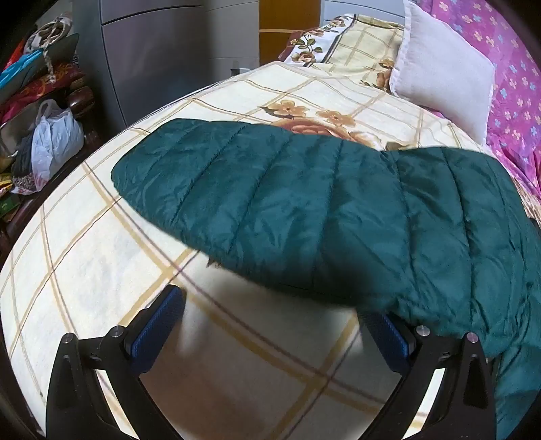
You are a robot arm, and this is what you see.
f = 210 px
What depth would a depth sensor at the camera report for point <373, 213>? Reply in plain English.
Close to 105 mm.
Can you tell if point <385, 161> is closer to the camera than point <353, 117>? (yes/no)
yes
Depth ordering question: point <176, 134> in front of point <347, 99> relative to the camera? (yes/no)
yes
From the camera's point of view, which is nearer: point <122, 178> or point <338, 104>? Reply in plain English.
I'd say point <122, 178>.
